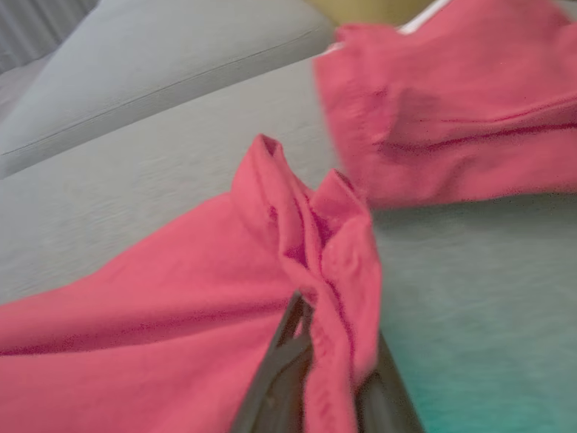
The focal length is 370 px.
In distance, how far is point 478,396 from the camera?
0.091m

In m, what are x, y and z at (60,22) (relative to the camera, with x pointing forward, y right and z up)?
(3.203, -1.809, 1.533)

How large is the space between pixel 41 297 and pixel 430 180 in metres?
0.154

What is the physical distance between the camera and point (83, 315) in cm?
12.8

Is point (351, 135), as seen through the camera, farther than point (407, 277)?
Yes

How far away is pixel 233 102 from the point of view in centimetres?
28.8

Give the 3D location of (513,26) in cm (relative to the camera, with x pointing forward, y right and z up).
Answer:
(15.9, 9.8, 8.3)

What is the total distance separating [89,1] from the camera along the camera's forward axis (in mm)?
3182

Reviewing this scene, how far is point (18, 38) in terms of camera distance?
125.97 inches

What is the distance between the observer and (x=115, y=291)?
137mm

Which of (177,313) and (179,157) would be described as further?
(179,157)

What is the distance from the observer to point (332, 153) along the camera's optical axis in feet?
0.630

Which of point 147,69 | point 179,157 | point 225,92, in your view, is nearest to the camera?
point 179,157

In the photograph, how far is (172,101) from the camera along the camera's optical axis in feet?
1.740

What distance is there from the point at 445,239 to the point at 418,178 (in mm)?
25

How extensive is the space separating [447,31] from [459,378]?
13.6 cm

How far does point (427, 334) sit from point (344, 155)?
0.254 ft

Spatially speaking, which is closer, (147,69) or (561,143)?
(561,143)

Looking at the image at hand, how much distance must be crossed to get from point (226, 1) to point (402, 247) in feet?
2.324

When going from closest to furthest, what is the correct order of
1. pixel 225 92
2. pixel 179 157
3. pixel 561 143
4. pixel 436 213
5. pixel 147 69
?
pixel 561 143
pixel 436 213
pixel 179 157
pixel 225 92
pixel 147 69

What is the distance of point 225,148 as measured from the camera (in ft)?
0.750

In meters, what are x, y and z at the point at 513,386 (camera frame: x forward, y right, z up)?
(0.090, 0.063, -0.047)

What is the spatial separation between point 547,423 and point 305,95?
229 mm
